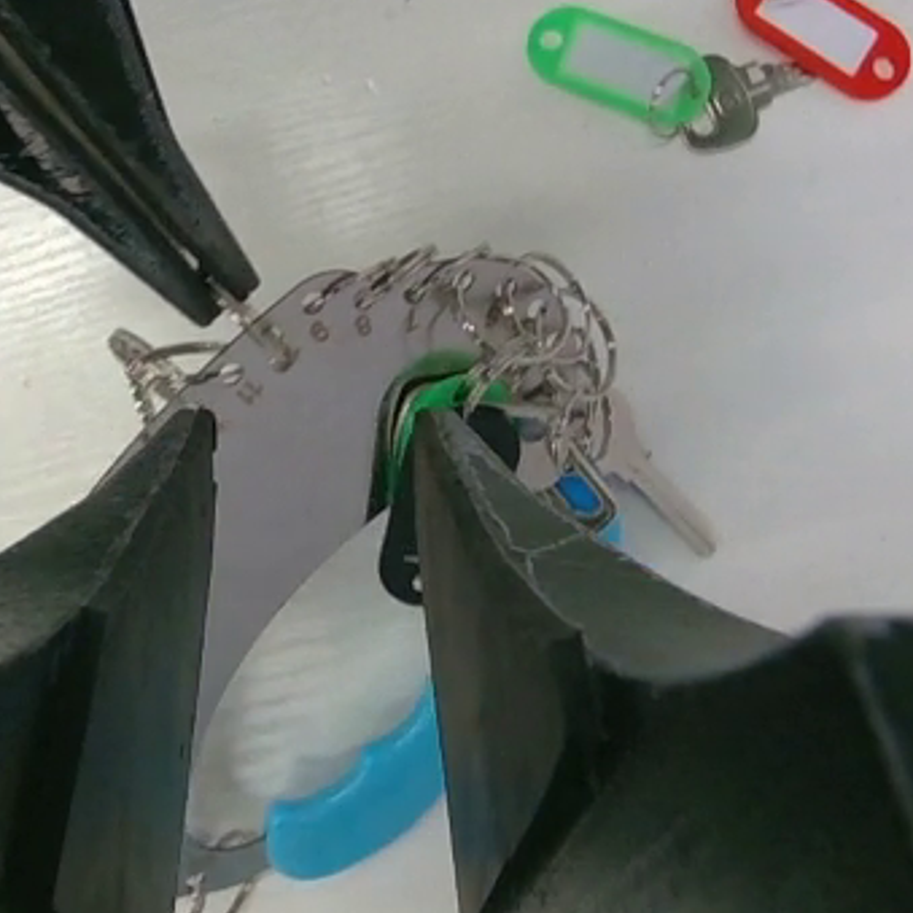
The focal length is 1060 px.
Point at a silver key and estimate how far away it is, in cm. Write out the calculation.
Position in the image: (744, 90)
Edge pixels: (744, 141), (753, 63)
Apparent size = sqrt((753 - 744)**2 + (141 - 63)**2) = 79 px
Real size ~ 2.1 cm
Depth = focal length * real size / apparent size = 1060 * 2.1 / 79 = 28.2 cm
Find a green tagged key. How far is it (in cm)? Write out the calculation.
Position in the image: (626, 68)
Edge pixels: (534, 30), (706, 101)
Apparent size = sqrt((706 - 534)**2 + (101 - 30)**2) = 186 px
Real size ~ 4.8 cm
Depth = focal length * real size / apparent size = 1060 * 4.8 / 186 = 27.4 cm
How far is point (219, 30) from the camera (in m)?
0.284
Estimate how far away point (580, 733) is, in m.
0.055
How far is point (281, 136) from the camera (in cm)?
27.9
